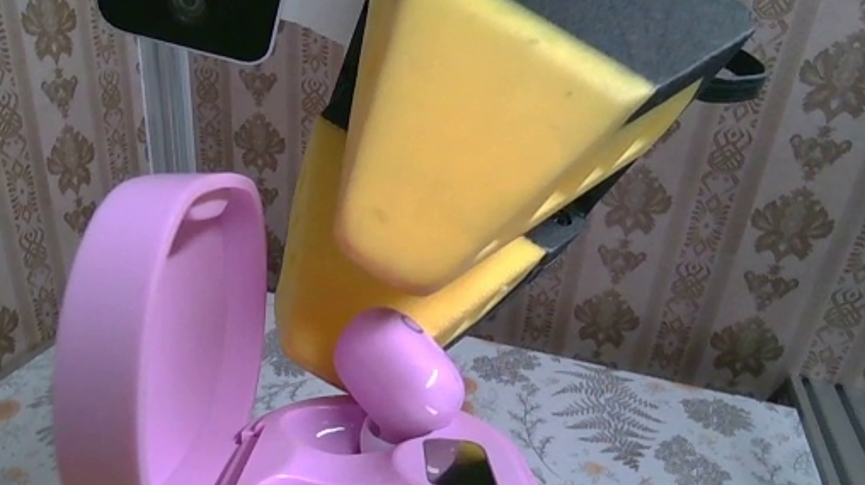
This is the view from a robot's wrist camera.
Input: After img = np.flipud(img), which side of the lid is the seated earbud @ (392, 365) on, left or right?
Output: right
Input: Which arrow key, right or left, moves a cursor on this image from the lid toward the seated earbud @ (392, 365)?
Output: right
